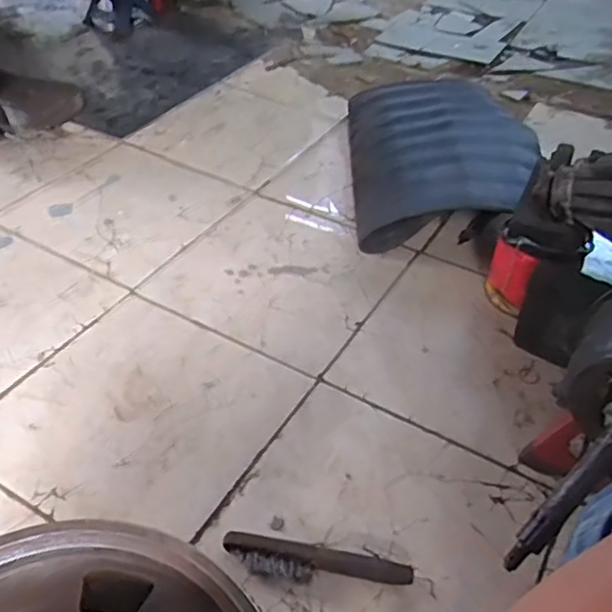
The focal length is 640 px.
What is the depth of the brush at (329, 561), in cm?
82.0
